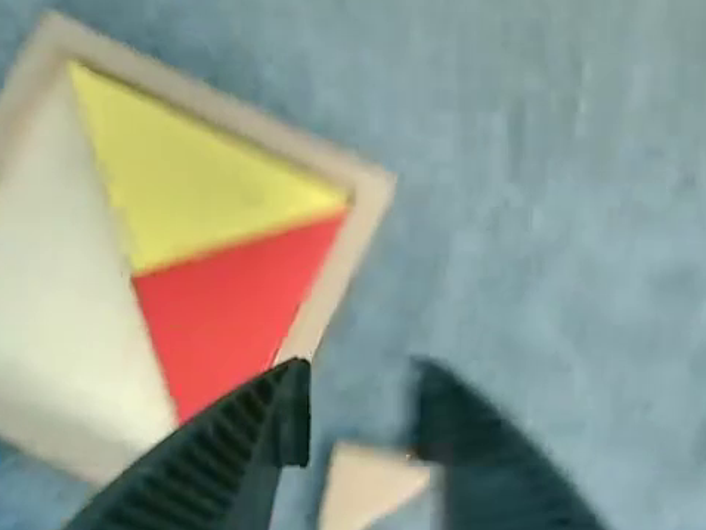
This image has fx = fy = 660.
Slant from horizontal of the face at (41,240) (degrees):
1°
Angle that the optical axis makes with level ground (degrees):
84°
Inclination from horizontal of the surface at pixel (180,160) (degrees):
1°
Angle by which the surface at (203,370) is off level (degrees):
2°
